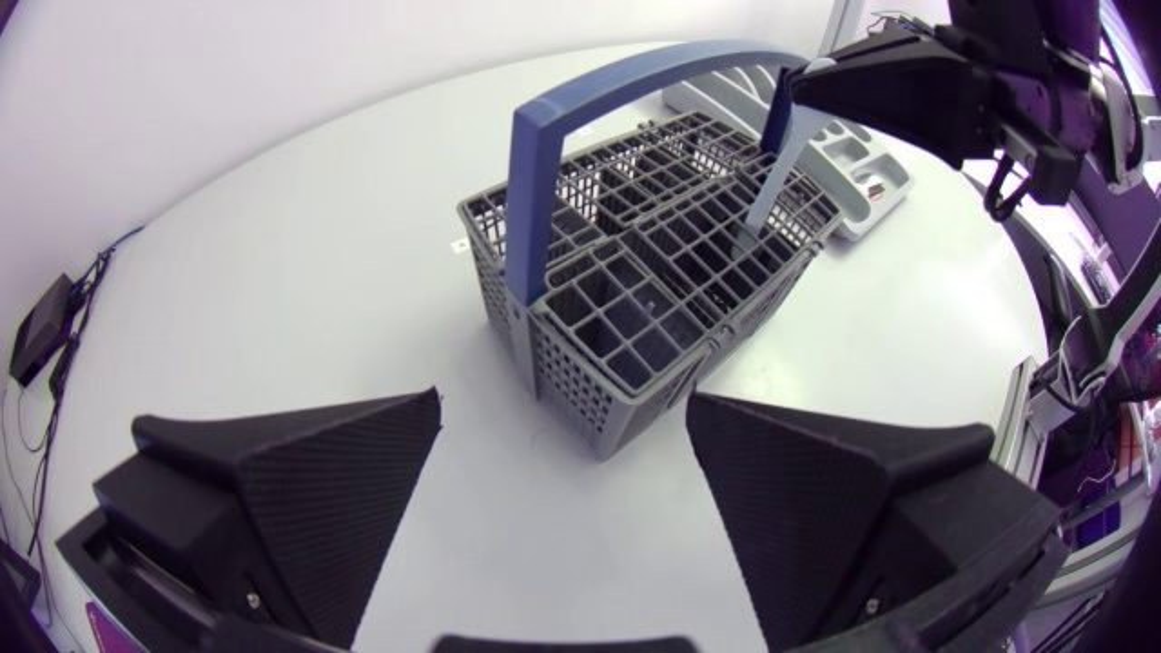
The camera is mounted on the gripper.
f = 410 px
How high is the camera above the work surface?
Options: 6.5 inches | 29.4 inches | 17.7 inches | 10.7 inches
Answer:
10.7 inches
